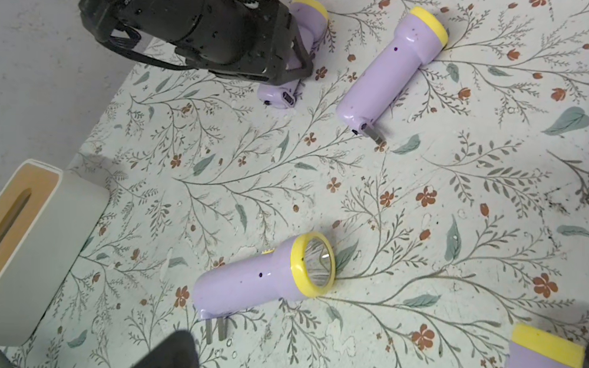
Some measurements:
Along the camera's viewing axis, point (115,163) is 0.608 metres out.
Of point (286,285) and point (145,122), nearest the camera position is point (286,285).
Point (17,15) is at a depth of 0.664 metres.
